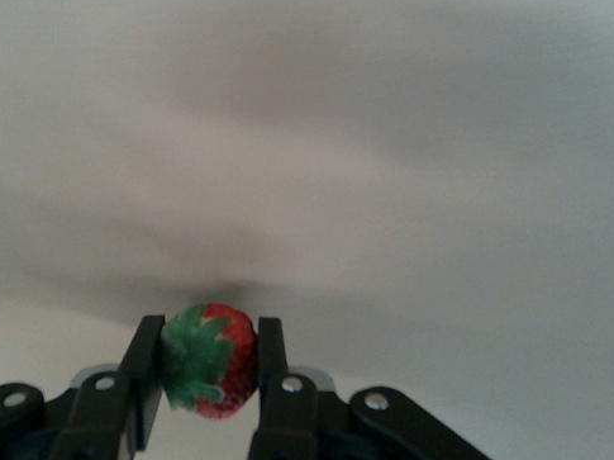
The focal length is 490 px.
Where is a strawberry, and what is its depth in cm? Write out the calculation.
Position in the image: (208, 340)
Edges: (208, 304), (208, 417)
Size in the image = 417 - 304 = 113 px
Physical size ≈ 3.0 cm
Depth = focal length · physical size / size in the image = 490 · 3.0 / 113 = 13.0 cm
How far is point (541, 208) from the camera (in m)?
0.148
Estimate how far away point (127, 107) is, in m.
0.147
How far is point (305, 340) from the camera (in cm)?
17.4
